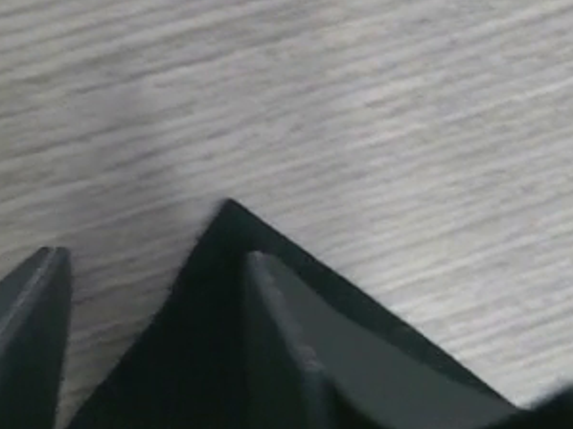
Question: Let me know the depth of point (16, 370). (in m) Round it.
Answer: 0.10 meters

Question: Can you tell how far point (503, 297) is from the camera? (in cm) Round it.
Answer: 17 centimeters

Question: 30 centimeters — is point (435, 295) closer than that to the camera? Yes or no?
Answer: yes

